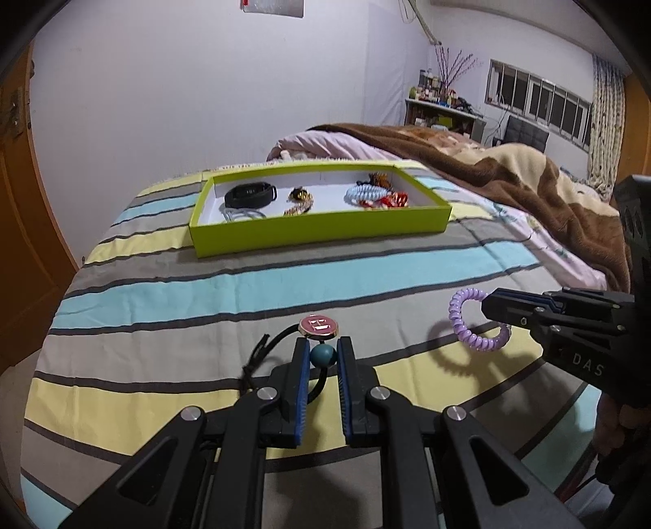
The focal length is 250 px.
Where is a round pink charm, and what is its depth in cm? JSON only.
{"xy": [317, 327], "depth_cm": 12.3}
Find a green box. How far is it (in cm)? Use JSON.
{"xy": [326, 179], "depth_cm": 34.6}
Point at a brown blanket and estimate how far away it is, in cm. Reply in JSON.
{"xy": [514, 175], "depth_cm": 56.1}
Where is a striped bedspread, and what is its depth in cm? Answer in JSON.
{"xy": [154, 331], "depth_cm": 15.5}
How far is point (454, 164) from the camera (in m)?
0.61
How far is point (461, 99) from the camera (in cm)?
153.7
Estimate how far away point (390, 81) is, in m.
1.60
